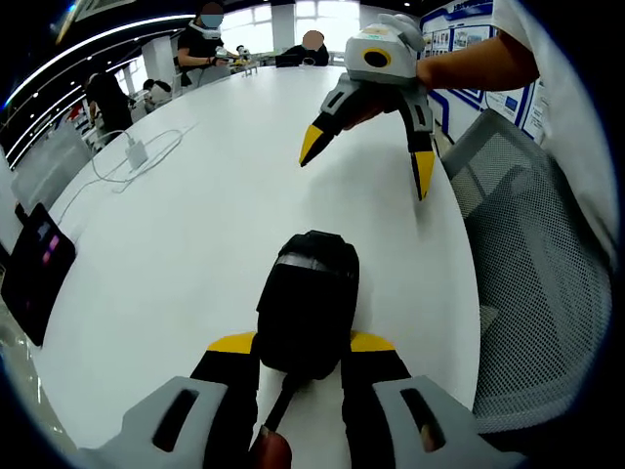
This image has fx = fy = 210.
Measured from the camera, the farther of the spot at (363,143) and the spot at (225,123) is the spot at (225,123).
Measured from the camera, the farther of the spot at (164,163) and the spot at (256,94) is the spot at (256,94).
Measured from the camera, the farther of the spot at (250,241) and the spot at (424,205) is the spot at (424,205).
distance from the spot at (256,94) to the spot at (363,143) is roughly 21 inches
The z-distance from the camera to the spot at (188,154) is 13 inches.
